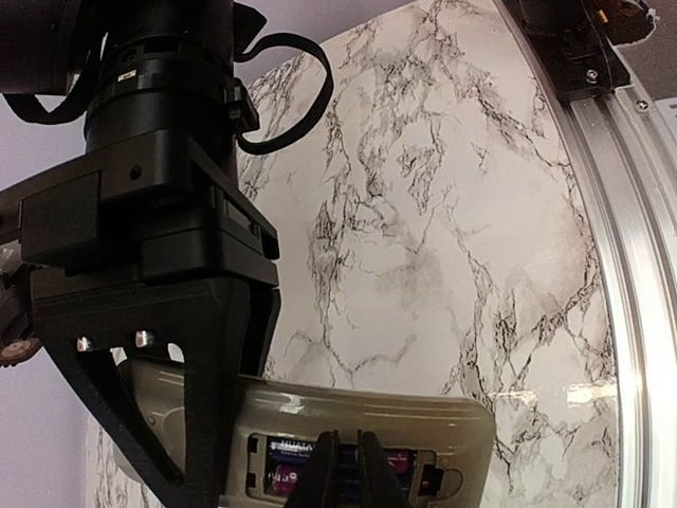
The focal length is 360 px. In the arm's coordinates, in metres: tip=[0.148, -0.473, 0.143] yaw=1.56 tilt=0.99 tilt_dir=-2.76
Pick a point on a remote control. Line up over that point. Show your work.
Remote control: pixel (423, 415)
Spot straight below the gripper: (349, 447)
Gap right in the picture ≈ 0.019 m
Gap up in the picture ≈ 0.009 m
Picture right, in the arm's axes = (cos(yaw), sin(yaw)) = (cos(1.56), sin(1.56)) = (0.011, 1.000)
Picture up, in the arm's axes = (-sin(yaw), cos(yaw)) = (-1.000, 0.011)
Move = gap right · picture right + gap up · picture up = 0.019 · (0.011, 1.000) + 0.009 · (-1.000, 0.011) = (-0.009, 0.019) m
New position = tip + move = (0.148, -0.473) + (-0.009, 0.019) = (0.139, -0.454) m
Distance to move = √((-0.009)² + 0.019²) = 0.021 m
Lined up before moving (within 0.02 m)? 0.021 ≥ 0.02, so no
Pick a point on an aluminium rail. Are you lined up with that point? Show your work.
Aluminium rail: pixel (624, 265)
Spot straight below the gripper: (349, 447)
Gap right in the picture ≈ 0.121 m
Gap up in the picture ≈ 0.079 m
Picture right, in the arm's axes = (cos(yaw), sin(yaw)) = (cos(1.56), sin(1.56)) = (0.011, 1.000)
Picture up, in the arm's axes = (-sin(yaw), cos(yaw)) = (-1.000, 0.011)
Move = gap right · picture right + gap up · picture up = 0.121 · (0.011, 1.000) + 0.079 · (-1.000, 0.011) = (-0.078, 0.122) m
New position = tip + move = (0.148, -0.473) + (-0.078, 0.122) = (0.070, -0.351) m
Distance to move = √((-0.078)² + 0.122²) = 0.145 m
Lined up (within 0.02 m)? 0.145 ≥ 0.02, so no
